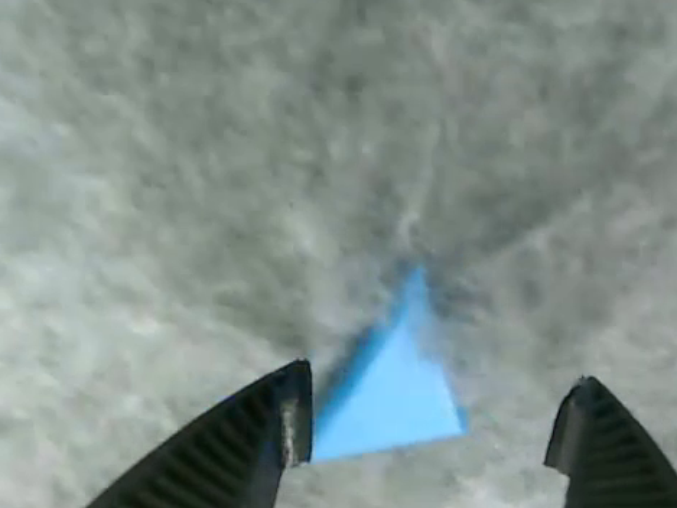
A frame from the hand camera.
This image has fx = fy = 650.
(1) I want to know how far the light blue triangle @ (384,391) is from the camera.
[A] 12.2cm
[B] 22.1cm
Solution: A
(2) How far away does the point at (413,397) sit from the point where this was shot?
[A] 12.3cm
[B] 7.8cm
[C] 5.0cm
Solution: A
(3) What depth does the camera see the point at (413,204) at?
[A] 22.1cm
[B] 8.1cm
[C] 11.3cm
[D] 15.8cm
Solution: C
(4) Find out if the point at (113,319) is farther than 20cm from the camera
[A] No
[B] Yes
Solution: A
(5) The point at (671,74) is how far from the camera?
[A] 10.1cm
[B] 18.6cm
Solution: A
(6) camera to the point at (12,400) distance pls
[A] 13.7cm
[B] 6.6cm
[C] 9.5cm
Solution: A
(7) How much distance separates the camera from the point at (228,323)?
[A] 12.5cm
[B] 4.4cm
[C] 7.4cm
[D] 21.2cm
Solution: A
(8) So how far away from us is the point at (168,12) in this picture?
[A] 5.7cm
[B] 3.1cm
[C] 1.7cm
[D] 10.5cm
Solution: D
